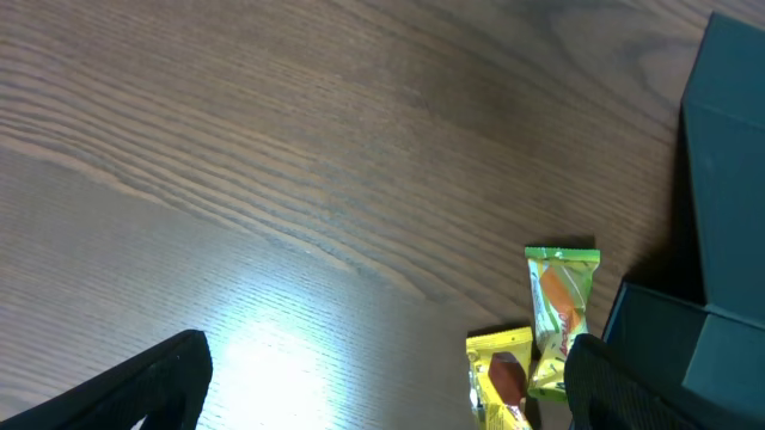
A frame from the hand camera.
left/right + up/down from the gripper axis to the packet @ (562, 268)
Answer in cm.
The gripper should go 14.1 cm right and 10.1 cm down.

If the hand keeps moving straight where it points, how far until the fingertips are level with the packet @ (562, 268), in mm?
About 188 mm, forward only.

